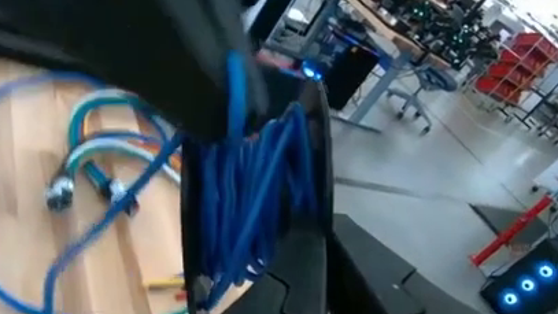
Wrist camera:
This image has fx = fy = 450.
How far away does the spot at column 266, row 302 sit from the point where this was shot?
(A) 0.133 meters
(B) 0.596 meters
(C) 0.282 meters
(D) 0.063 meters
D
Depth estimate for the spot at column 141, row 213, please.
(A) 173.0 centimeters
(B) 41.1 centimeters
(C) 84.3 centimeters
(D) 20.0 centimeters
B
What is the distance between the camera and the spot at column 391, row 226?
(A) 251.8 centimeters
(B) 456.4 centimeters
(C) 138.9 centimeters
A
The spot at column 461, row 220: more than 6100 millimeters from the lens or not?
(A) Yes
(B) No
B
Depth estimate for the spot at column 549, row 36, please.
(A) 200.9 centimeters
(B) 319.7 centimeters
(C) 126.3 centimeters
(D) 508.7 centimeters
D
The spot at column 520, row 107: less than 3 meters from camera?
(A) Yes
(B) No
B
